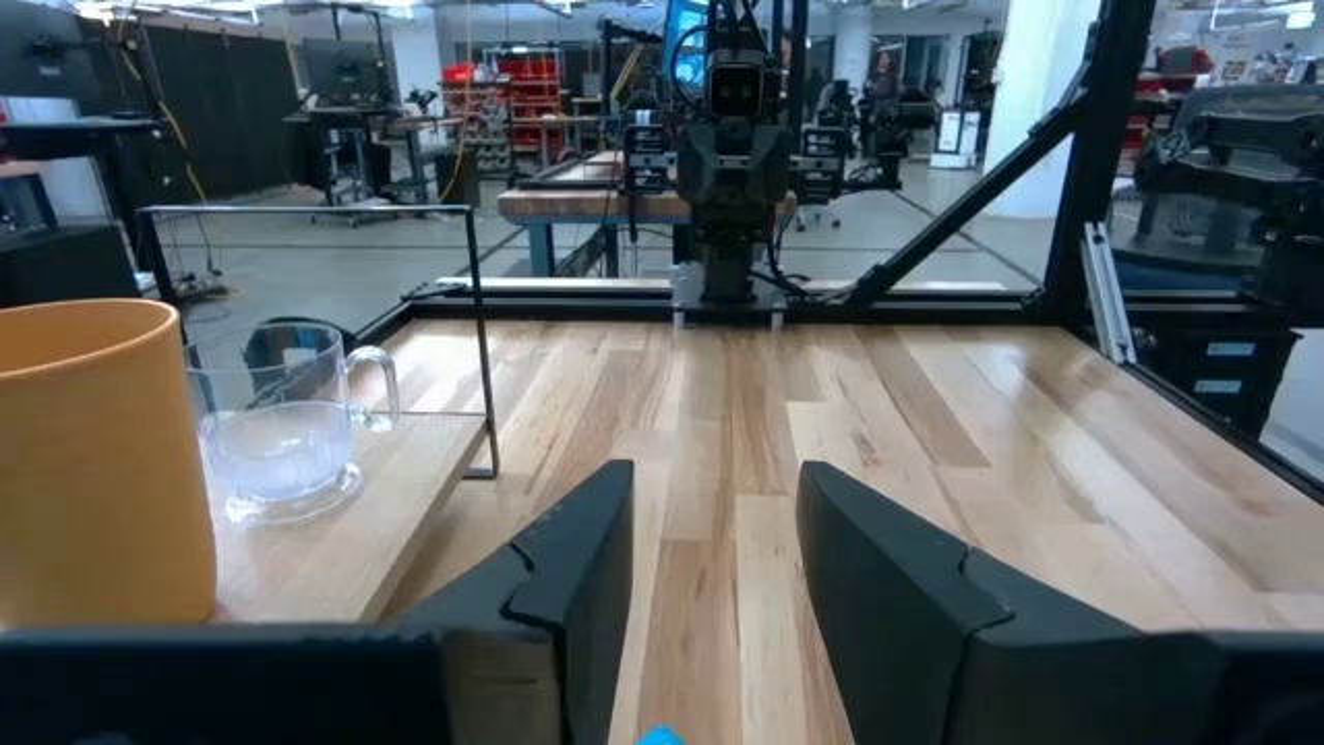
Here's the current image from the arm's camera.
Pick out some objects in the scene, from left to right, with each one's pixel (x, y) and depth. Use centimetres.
- orange cup: [104, 512], 21.5 cm
- clear glass mug: [276, 421], 32.4 cm
- wooden shelf: [344, 563], 30.5 cm
- red storage rack: [534, 77], 437.6 cm
- wooden workbench: [538, 212], 179.2 cm
- wooden workbench: [1041, 454], 48.6 cm

